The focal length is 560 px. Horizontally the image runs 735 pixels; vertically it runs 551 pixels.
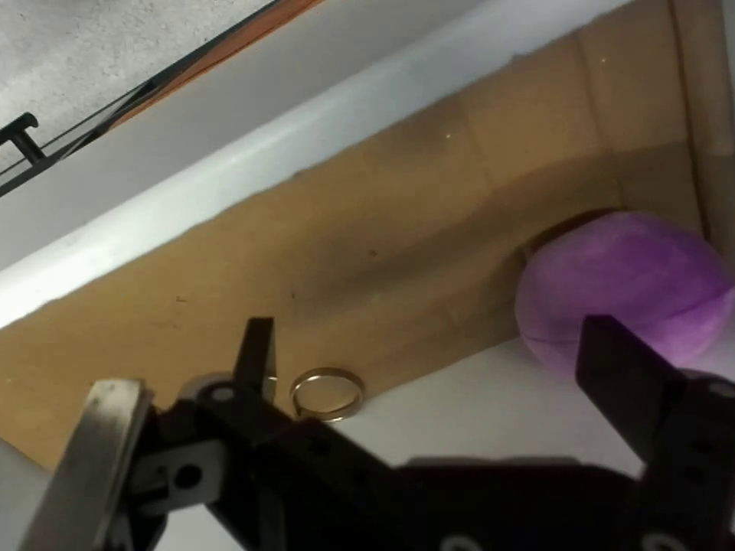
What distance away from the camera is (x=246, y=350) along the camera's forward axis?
13.4 cm

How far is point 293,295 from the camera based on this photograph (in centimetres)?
23.1

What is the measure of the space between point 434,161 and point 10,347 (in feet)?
0.64

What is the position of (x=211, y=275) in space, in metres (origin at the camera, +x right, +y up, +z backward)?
(-0.062, 0.000, -0.220)

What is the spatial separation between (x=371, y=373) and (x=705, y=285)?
0.14m

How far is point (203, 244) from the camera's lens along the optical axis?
0.21 m

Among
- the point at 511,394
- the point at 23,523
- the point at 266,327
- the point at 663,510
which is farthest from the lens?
the point at 23,523

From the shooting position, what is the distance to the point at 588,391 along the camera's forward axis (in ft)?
0.53

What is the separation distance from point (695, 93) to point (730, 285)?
61mm

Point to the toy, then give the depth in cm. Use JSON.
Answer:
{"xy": [628, 278], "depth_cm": 18.6}

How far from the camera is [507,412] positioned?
0.23 m

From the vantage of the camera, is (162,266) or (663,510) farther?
(162,266)

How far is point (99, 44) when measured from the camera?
0.68 meters

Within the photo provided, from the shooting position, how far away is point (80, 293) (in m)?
0.22

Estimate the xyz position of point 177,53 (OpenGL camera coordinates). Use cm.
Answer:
(-23.8, 27.8, -68.8)

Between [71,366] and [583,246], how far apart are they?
216 mm

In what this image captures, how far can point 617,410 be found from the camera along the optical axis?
0.15 m

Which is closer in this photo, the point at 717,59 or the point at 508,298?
the point at 717,59
